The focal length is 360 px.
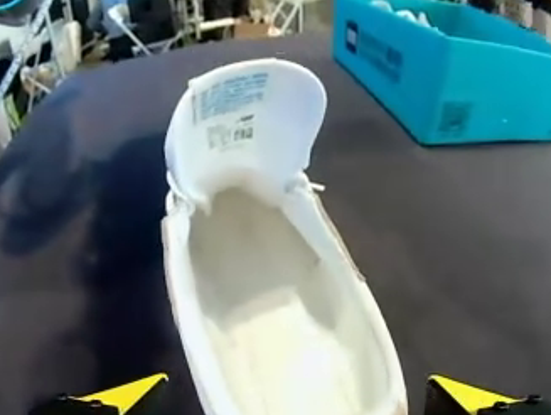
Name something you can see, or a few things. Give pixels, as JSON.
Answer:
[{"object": "shoe", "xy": [277, 329]}]

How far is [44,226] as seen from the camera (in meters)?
0.335

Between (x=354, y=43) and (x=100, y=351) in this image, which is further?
(x=354, y=43)

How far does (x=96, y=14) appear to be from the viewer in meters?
3.454

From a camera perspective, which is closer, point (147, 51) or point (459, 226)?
point (459, 226)

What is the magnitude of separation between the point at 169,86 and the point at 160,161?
0.853 ft

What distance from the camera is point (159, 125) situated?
479mm

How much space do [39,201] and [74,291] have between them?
0.178 meters

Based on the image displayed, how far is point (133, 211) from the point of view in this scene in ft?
1.111

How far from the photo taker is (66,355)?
22.0cm

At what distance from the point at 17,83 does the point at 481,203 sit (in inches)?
149.20

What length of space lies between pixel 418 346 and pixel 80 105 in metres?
0.684

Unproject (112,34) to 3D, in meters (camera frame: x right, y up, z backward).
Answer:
(-1.315, 1.419, -2.402)

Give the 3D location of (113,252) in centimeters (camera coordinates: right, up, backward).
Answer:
(-14.8, -3.7, -29.8)

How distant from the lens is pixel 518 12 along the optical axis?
4392 millimetres

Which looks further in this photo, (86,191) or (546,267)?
(86,191)

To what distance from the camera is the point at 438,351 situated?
209 mm

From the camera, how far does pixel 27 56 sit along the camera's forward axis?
284.2 centimetres
